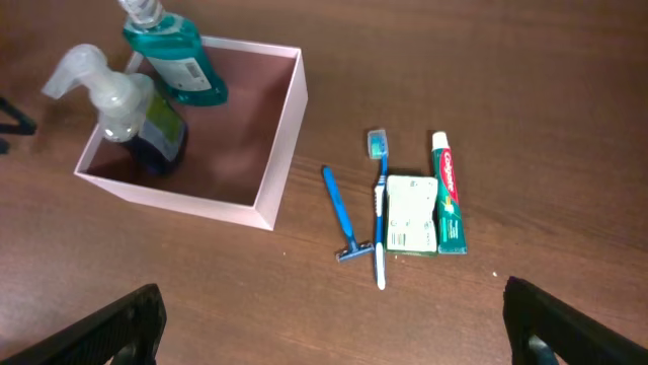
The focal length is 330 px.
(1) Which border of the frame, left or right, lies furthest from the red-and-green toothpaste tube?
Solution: left
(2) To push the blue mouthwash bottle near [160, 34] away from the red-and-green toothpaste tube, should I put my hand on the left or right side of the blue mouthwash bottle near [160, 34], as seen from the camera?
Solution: right
